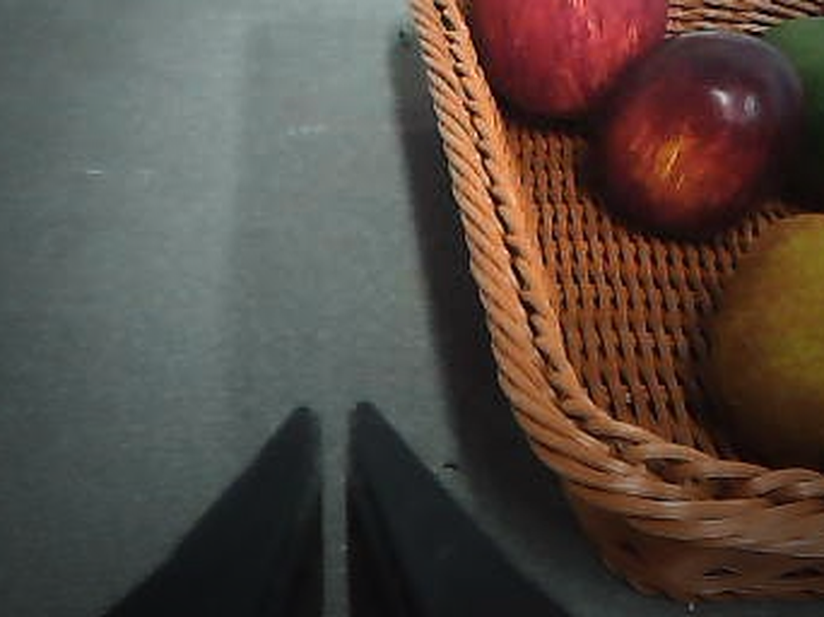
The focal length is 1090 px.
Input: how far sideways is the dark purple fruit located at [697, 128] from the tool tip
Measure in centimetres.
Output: right: 10.5cm
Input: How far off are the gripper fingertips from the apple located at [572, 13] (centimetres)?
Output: 26.9cm
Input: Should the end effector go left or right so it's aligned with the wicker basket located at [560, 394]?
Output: right
